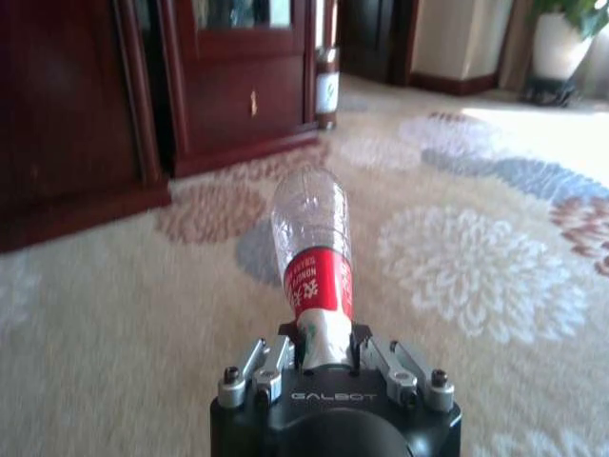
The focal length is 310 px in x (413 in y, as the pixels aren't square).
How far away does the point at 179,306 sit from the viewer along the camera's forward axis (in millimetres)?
585

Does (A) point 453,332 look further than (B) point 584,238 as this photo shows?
No

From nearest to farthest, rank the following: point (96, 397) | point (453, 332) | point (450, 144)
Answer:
point (96, 397)
point (453, 332)
point (450, 144)

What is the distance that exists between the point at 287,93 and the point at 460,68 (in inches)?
62.16

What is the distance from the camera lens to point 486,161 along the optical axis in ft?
3.97

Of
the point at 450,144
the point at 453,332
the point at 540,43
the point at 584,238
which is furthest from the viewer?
the point at 540,43

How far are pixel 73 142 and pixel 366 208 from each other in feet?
2.44

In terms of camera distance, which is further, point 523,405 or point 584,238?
point 584,238

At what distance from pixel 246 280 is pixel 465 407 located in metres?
0.43

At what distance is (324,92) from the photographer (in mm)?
1387

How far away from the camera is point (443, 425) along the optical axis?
0.372 ft

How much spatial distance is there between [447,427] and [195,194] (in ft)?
3.00

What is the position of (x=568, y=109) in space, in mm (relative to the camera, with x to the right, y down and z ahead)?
(1638, -569, 1930)

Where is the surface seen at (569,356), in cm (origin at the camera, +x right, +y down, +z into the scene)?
(44.6, 16.1, 52.3)

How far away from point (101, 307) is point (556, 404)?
2.532 ft

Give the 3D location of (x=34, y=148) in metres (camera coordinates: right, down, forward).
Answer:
(-0.598, -0.135, 0.670)

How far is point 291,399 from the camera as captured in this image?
0.12 meters

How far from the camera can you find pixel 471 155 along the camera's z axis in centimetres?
125.7

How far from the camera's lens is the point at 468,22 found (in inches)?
81.38

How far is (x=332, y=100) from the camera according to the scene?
4.673ft

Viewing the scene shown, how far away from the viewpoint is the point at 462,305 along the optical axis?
23.94 inches

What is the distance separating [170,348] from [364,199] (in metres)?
0.63

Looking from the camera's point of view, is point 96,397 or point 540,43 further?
point 540,43
